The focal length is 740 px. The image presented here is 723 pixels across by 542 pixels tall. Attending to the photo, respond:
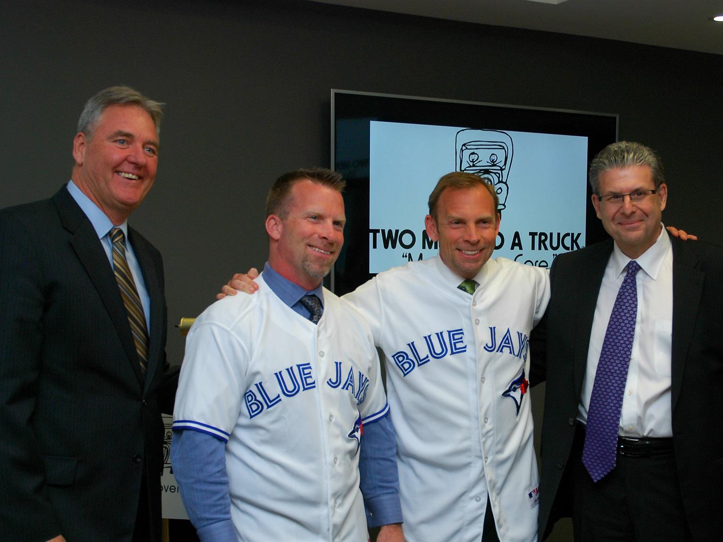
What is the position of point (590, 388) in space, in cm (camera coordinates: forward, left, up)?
(231, -72, -37)

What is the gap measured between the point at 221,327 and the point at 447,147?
2183 millimetres

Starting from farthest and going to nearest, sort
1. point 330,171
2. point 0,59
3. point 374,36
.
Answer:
point 374,36 > point 0,59 > point 330,171

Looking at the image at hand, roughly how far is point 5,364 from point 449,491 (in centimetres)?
127

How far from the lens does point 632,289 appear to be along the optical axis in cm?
231

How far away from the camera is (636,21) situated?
3717mm

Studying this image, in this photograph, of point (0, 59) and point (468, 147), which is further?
point (468, 147)

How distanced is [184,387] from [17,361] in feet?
1.24

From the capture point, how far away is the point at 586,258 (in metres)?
2.49

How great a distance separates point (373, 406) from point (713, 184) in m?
3.33

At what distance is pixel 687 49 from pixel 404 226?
2.12 m

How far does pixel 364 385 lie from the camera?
2020mm

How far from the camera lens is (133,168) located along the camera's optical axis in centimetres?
190

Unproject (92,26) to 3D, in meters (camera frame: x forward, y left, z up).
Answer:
(3.09, 1.13, 1.03)

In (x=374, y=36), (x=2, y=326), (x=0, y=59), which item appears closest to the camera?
(x=2, y=326)

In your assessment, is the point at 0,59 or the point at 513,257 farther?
the point at 513,257

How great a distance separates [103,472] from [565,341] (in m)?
1.44

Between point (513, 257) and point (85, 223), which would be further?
point (513, 257)

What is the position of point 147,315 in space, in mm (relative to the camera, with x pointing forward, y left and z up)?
(2010, 585, -122)

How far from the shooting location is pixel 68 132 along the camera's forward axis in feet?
10.1

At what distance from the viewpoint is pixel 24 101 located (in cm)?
301

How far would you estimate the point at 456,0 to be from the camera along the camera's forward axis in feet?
11.1

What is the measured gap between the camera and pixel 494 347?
7.39 ft
